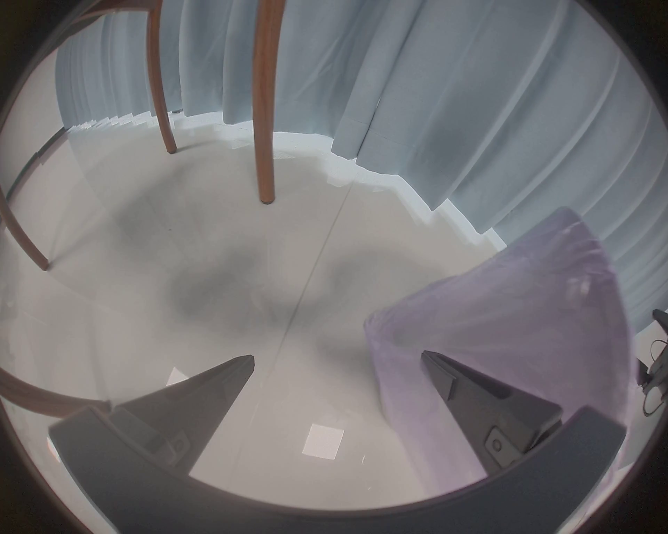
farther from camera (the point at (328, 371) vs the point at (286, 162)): the point at (286, 162)
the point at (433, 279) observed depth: 31.6 cm
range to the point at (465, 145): 26.1 cm
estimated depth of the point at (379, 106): 26.6 cm
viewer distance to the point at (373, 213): 35.8 cm
